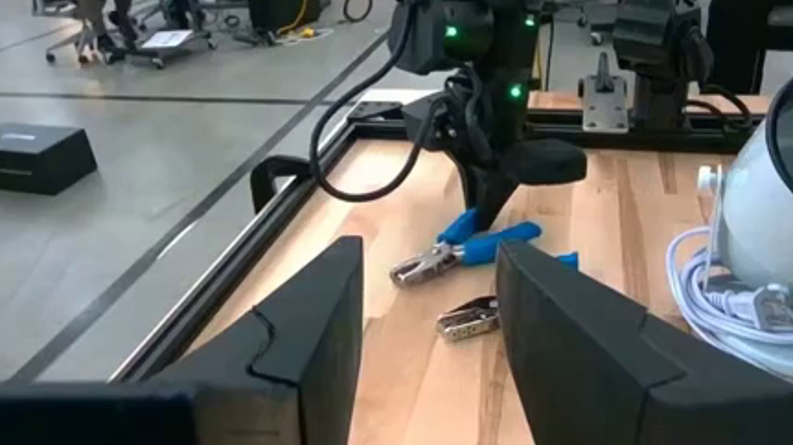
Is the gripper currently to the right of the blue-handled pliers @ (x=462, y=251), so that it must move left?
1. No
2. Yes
1
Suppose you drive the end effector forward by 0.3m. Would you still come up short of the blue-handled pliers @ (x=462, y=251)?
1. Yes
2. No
1
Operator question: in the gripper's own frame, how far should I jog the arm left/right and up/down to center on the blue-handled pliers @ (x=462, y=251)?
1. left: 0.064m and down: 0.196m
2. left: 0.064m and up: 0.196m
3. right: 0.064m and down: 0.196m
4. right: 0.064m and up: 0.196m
3
